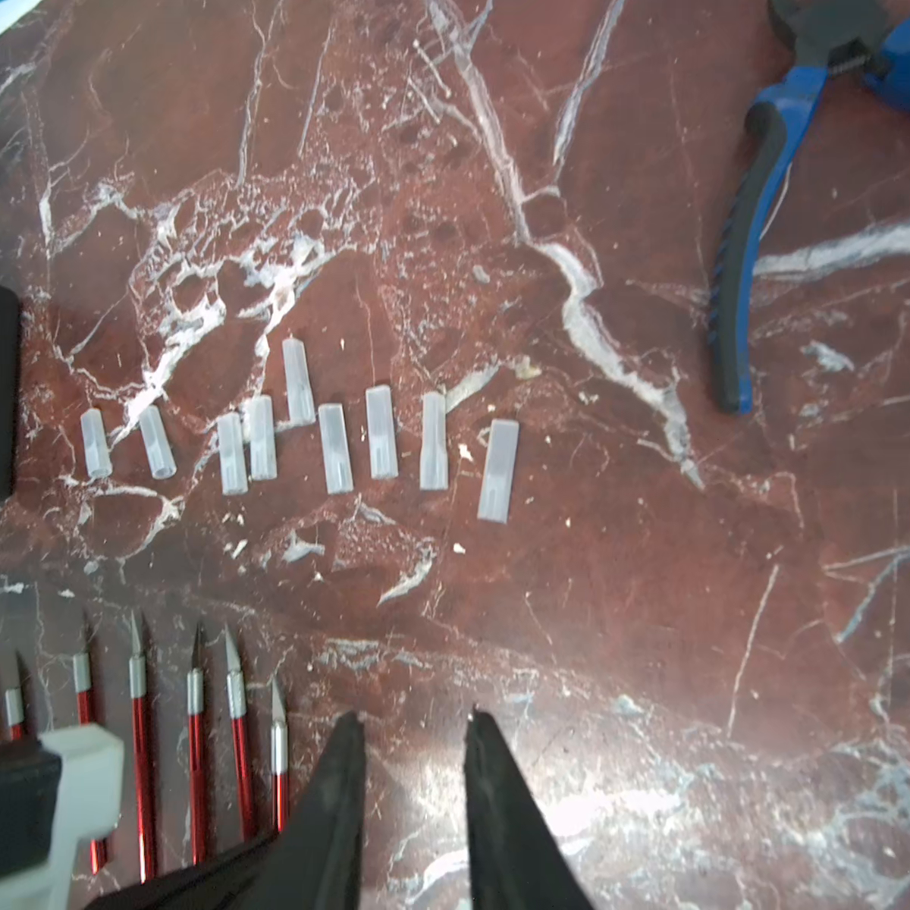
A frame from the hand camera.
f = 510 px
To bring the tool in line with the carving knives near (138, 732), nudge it left.
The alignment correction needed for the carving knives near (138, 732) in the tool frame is 156 mm left and 177 mm down.
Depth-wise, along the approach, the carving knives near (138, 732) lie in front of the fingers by 128 mm.
